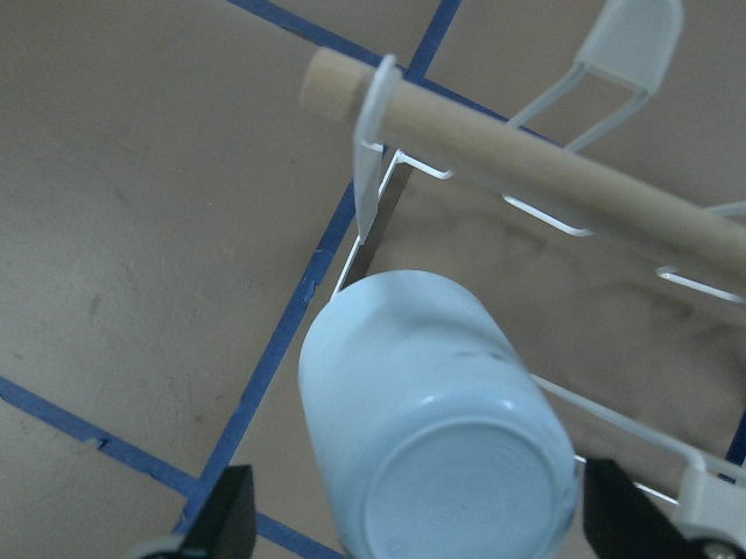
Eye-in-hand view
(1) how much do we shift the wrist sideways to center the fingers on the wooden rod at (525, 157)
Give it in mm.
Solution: 19 right
